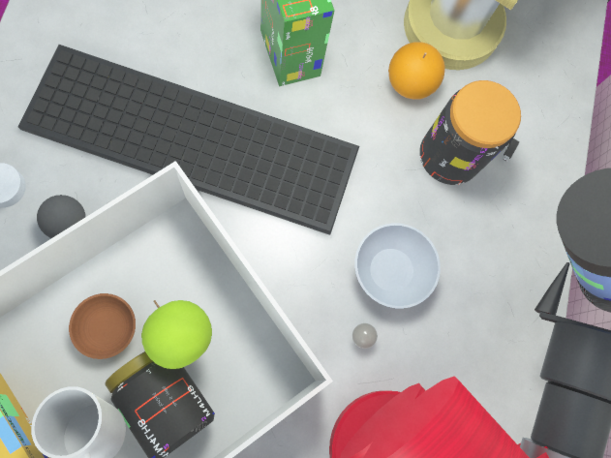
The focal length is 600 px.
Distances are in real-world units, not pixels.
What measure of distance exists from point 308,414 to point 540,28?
25.84 inches

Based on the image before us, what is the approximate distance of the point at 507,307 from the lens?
2.608 ft

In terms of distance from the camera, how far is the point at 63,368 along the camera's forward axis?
72.8 centimetres

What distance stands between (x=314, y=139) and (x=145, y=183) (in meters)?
0.247

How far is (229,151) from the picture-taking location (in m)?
0.800

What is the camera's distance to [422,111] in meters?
0.856

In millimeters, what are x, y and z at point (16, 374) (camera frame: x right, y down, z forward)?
(-347, 175, 722)

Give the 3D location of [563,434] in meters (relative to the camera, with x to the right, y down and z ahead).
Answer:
(0.252, 0.200, 0.586)

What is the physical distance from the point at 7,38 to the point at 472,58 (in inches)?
25.44

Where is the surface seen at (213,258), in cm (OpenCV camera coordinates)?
(-11.9, 3.7, 77.6)

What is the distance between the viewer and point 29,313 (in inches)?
29.16

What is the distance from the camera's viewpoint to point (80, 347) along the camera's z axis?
719 mm

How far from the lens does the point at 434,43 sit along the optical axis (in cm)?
84.5

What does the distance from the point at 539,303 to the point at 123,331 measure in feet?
1.603

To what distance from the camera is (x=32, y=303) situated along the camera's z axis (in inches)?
29.28

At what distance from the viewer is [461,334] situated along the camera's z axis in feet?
2.562

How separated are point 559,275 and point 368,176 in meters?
0.282
